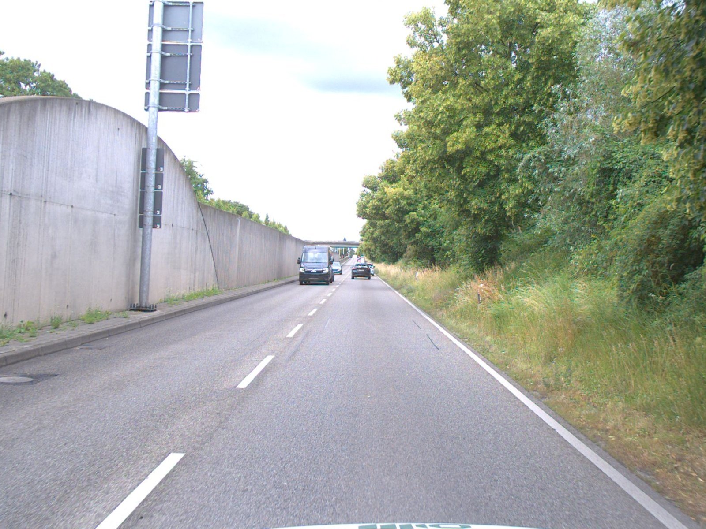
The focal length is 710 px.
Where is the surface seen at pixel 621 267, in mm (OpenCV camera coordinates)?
(3942, 48, 10342)

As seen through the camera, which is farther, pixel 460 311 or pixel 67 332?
pixel 460 311

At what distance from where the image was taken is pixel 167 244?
21.8 meters

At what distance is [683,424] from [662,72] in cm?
322

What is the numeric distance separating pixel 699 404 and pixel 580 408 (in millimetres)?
1262

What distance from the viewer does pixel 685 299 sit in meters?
9.08

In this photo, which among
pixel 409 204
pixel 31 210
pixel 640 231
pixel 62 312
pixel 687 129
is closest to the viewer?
pixel 687 129

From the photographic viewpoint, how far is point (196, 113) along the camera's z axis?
62.4 feet

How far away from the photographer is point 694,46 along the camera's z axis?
15.9 ft

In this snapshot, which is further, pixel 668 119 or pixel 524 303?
pixel 524 303

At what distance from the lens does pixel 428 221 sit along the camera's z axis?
4008 centimetres

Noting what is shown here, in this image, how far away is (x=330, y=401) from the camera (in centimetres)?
795

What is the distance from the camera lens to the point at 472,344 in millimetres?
13571

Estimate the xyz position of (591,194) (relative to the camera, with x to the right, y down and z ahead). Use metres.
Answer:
(5.26, -1.48, 15.51)

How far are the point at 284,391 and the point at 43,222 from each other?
727 cm

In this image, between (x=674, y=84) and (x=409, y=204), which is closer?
(x=674, y=84)

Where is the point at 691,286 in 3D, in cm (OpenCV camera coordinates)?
(436, 27, 904)

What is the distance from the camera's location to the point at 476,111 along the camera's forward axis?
2187 centimetres

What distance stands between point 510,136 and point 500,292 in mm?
6334

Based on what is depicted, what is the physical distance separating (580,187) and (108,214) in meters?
10.9

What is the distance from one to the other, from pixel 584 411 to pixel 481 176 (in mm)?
14692

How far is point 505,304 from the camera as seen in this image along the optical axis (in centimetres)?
1506

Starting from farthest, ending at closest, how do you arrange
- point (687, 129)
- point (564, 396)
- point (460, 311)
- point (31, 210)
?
point (460, 311) > point (31, 210) > point (564, 396) > point (687, 129)
